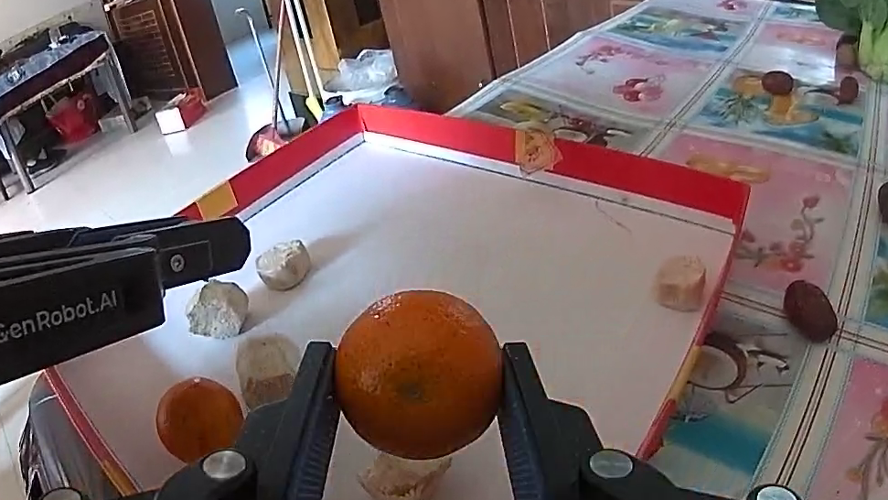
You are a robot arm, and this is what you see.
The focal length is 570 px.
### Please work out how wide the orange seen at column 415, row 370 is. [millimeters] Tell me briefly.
Looks like 33 millimeters.

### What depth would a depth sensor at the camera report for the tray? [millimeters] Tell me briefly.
Maybe 321 millimeters.

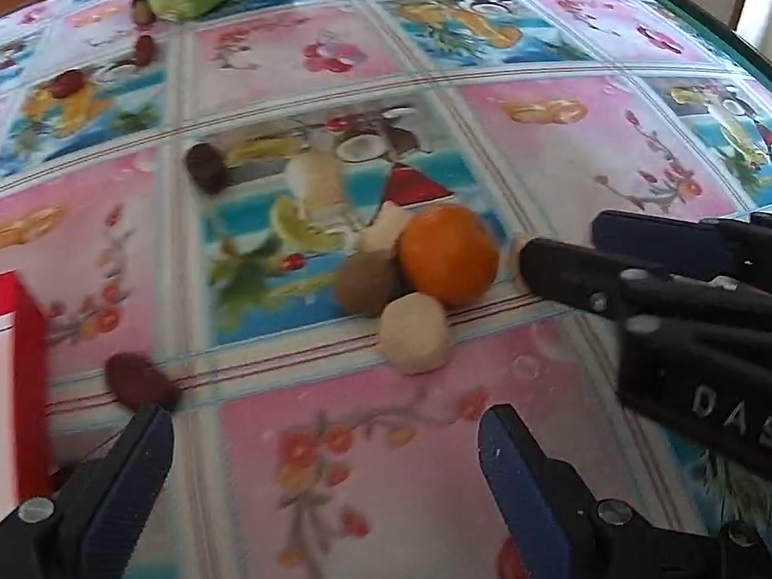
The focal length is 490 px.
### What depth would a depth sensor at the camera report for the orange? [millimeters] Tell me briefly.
Maybe 155 millimeters.

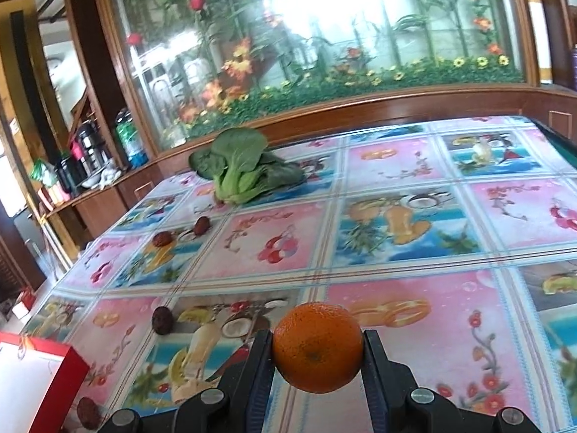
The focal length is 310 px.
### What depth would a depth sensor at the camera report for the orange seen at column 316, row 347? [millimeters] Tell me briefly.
Maybe 103 millimeters.

